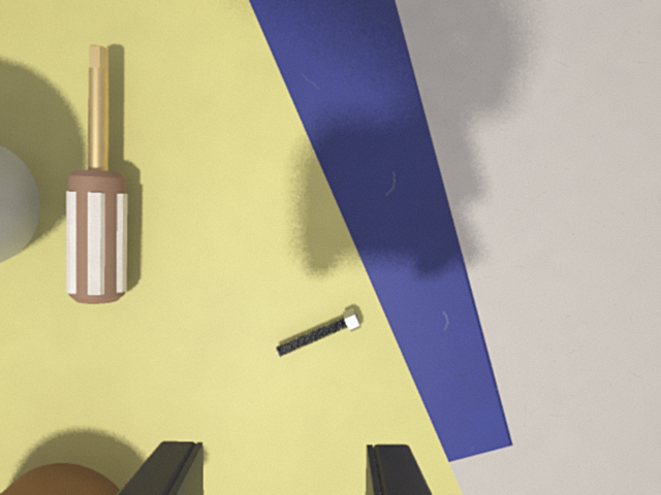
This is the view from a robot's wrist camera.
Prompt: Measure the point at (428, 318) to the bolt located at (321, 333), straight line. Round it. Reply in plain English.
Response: The real-world distance between the point at (428, 318) and the bolt located at (321, 333) is approximately 5cm.

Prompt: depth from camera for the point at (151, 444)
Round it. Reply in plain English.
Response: From where the picture was taken, the point at (151, 444) is about 25cm away.

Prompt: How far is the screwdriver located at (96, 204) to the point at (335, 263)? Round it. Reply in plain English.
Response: In the real scene, the screwdriver located at (96, 204) and the point at (335, 263) are separated by 11cm, point to point.

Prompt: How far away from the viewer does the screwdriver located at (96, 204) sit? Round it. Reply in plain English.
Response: From where the picture was taken, the screwdriver located at (96, 204) is about 22cm away.

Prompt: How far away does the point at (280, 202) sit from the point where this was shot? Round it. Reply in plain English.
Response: The point at (280, 202) sits 24cm from the camera.

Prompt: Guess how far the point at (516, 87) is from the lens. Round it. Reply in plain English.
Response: From the look of it, the point at (516, 87) is 86cm from the camera.

